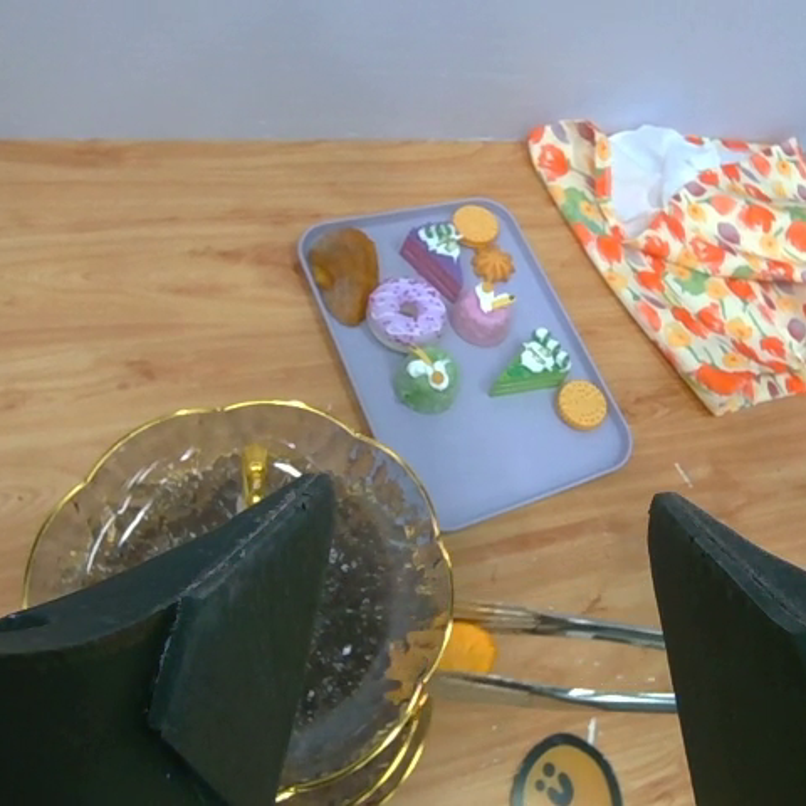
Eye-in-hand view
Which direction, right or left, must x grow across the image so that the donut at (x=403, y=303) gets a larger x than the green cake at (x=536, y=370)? Left.
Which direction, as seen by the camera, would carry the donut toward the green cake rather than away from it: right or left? Right.
